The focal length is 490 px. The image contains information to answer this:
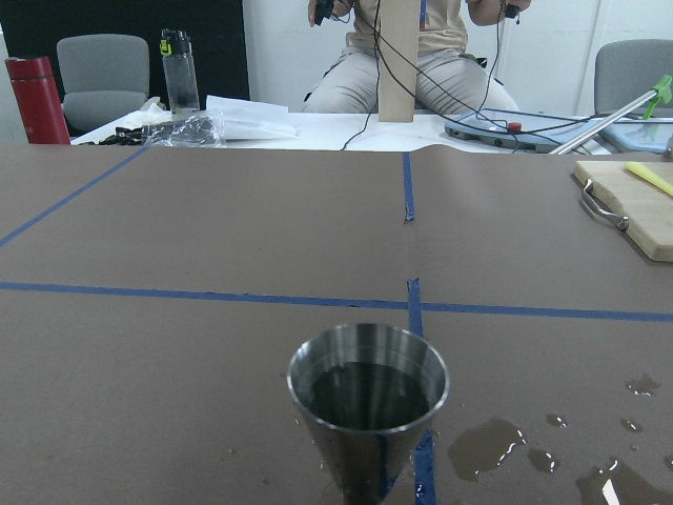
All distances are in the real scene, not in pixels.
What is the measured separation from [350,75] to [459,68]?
0.338m

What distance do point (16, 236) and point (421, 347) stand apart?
0.490 meters

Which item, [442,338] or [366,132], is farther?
[366,132]

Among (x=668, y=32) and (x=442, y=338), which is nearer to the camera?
(x=442, y=338)

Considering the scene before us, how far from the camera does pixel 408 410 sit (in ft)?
0.546

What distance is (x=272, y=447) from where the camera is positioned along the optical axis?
263mm

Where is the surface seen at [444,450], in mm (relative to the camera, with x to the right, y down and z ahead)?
(57, 104, 259)

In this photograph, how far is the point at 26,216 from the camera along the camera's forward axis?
53.9 centimetres

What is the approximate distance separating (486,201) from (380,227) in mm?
142

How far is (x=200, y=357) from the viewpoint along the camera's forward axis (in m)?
0.329

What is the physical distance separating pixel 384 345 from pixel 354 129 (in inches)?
44.28

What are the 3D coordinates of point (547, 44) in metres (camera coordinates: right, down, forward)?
(1.020, -1.021, 2.368)

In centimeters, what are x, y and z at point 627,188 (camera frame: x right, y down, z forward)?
(32.1, -7.3, 54.0)

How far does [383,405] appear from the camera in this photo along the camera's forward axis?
17.2cm

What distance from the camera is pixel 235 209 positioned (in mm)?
546

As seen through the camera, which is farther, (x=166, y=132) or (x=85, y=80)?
(x=85, y=80)

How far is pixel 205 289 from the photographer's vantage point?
403mm

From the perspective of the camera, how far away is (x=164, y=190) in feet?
1.970

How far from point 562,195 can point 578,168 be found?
0.069 meters

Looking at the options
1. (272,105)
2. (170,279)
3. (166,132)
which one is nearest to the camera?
(170,279)

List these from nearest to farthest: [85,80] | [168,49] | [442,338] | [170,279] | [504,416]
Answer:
1. [504,416]
2. [442,338]
3. [170,279]
4. [168,49]
5. [85,80]

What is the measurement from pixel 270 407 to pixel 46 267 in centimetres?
27.9

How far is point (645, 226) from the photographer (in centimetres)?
45.5
